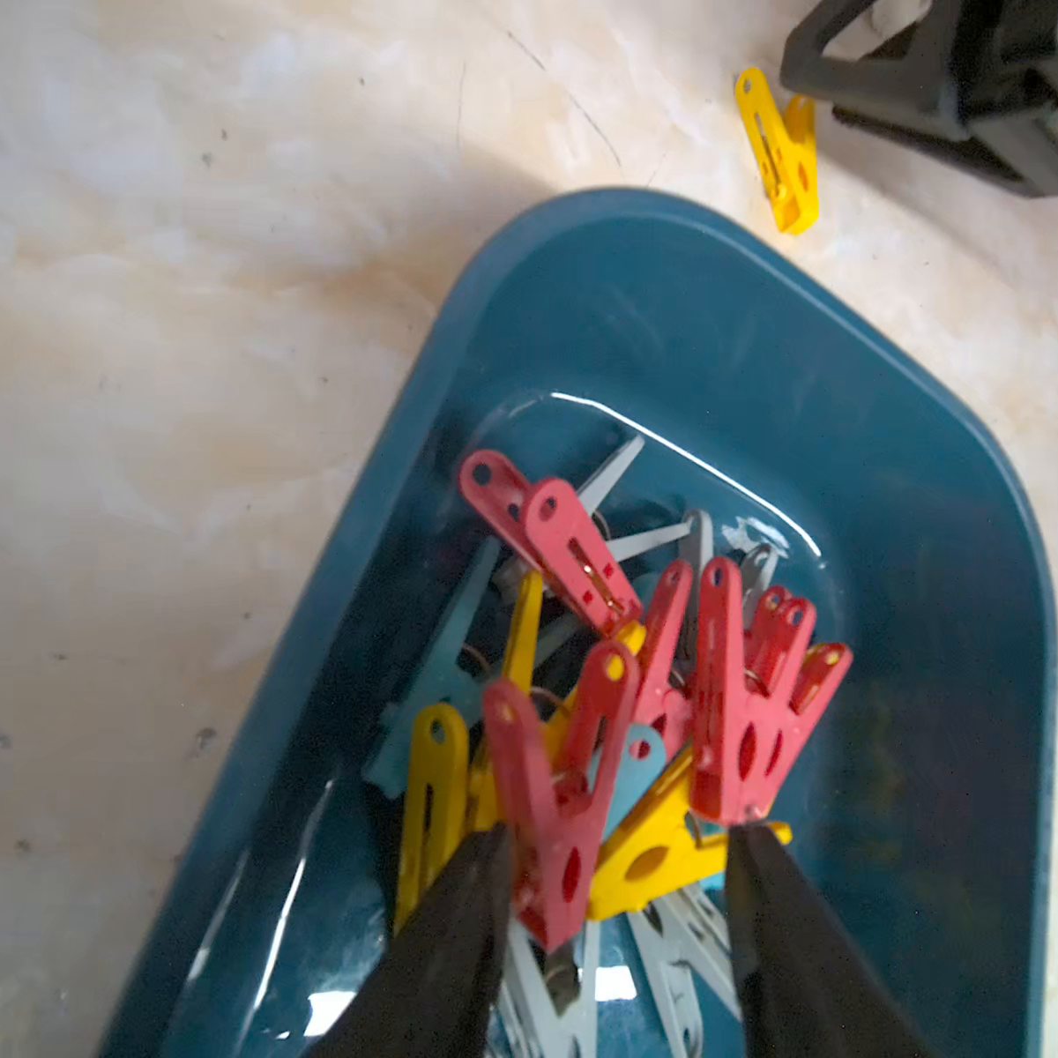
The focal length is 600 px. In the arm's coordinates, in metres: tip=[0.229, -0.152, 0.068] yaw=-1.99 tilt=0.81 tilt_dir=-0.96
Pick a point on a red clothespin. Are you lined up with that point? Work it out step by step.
Red clothespin: pixel (555, 826)
Where the gripper would land if lowered vertically: (565, 828)
Offset right in the image ≈ -0.003 m
Offset up in the image ≈ 0.001 m
Image right, in the arm's axes = (cos(yaw), sin(yaw)) = (cos(-1.99), sin(-1.99)) = (-0.407, -0.913)
Image up, in the arm's axes = (-sin(yaw), cos(yaw)) = (0.913, -0.407)
Move = offset right * image right + offset up * image up = -0.003 * (-0.407, -0.913) + 0.001 * (0.913, -0.407) = (0.002, 0.002) m
New position = tip + move = (0.229, -0.152) + (0.002, 0.002) = (0.231, -0.150) m
Distance to move = sqrt(0.002^2 + 0.002^2) = 0.003 m
Lined up (within 0.02 m)? 0.003 < 0.02, so yes
